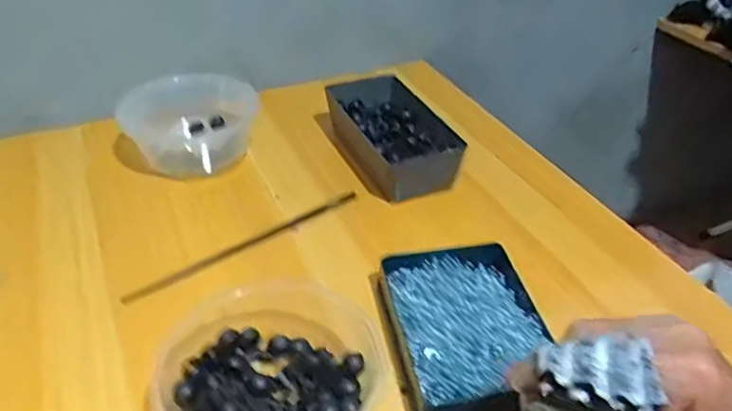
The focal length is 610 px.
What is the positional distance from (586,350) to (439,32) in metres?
1.030

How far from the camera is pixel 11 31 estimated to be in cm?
72.7

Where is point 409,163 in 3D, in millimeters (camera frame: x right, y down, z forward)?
(42, -41, 594)

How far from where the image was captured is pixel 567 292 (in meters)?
0.513

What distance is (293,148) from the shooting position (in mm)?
700

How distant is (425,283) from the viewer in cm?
48.6

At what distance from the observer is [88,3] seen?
723 mm

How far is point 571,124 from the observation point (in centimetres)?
121.6

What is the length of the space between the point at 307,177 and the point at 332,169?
3.1 centimetres

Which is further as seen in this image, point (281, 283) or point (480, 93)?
point (480, 93)

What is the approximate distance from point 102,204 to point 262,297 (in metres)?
0.212

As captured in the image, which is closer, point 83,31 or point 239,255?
point 239,255

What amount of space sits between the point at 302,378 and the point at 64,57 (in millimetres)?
547

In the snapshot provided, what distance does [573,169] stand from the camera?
1.344 m

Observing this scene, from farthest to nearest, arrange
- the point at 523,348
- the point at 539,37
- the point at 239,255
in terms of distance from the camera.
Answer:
1. the point at 539,37
2. the point at 239,255
3. the point at 523,348

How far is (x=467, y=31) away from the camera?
1168 millimetres

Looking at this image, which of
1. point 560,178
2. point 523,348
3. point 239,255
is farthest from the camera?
point 560,178

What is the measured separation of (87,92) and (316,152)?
0.310 meters

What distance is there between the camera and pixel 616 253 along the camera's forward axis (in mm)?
538

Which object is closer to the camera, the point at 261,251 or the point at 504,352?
the point at 504,352

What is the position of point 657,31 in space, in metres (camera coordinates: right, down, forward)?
(0.480, -0.286, 0.999)

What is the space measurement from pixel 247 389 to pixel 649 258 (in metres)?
0.363

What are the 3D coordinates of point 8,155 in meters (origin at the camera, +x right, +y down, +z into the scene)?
(-0.390, -0.054, 0.662)
